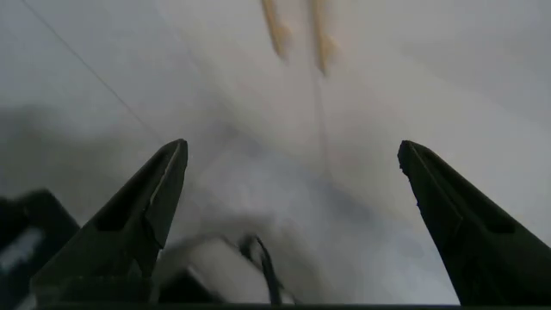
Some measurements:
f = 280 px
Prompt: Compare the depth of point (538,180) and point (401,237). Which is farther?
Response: point (401,237)

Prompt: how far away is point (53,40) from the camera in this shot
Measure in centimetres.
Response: 54.8 centimeters

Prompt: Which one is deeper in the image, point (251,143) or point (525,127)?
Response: point (251,143)

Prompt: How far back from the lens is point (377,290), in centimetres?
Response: 71.4 centimeters

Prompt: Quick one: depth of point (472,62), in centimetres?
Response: 29.4 centimeters

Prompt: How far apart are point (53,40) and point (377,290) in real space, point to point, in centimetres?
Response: 91.2 centimeters

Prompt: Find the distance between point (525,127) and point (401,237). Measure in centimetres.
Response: 51.5 centimeters

